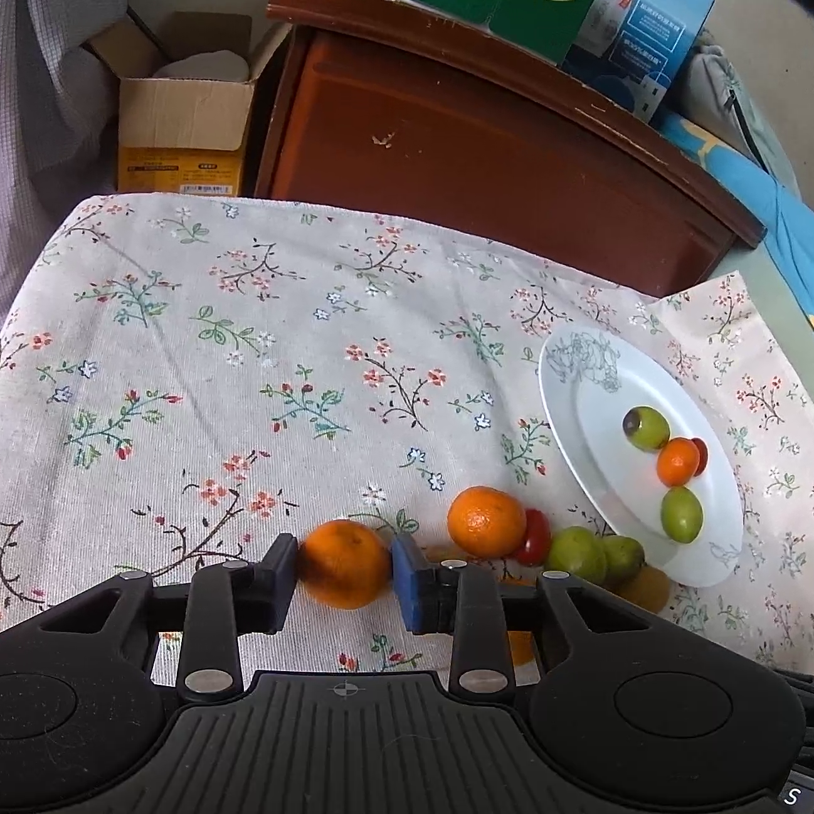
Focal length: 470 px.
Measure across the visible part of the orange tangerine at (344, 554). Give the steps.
Actual span ≈ 3.0 cm
Endpoints: (344, 520), (344, 609)
Span in pixels = 609 - 520 = 89 px
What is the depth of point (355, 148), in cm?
27.5
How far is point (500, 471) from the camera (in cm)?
22.3
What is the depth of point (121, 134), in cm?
33.1
